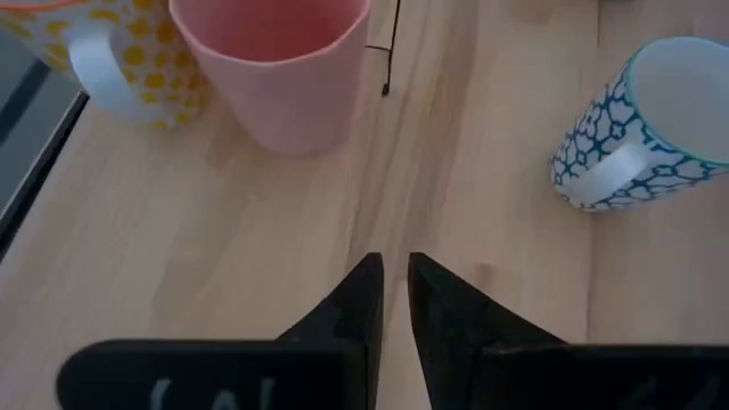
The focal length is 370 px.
1. Does a leftward nudge carry the handle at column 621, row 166 away from the centre or toward the centre of the image?
(1) toward the centre (2) away from the centre
(1)
2. If objects are stored in an array ordered by image column, with index 0 at the left, which gets the last index: the handle or the pink mug at column 277, row 47?
(1) the handle (2) the pink mug
(1)
3. From the camera's view, which side of the patterned mug at column 644, row 148 should you push, right or left, to slide it toward the pink mug at column 277, row 47?
(1) right (2) left
(1)
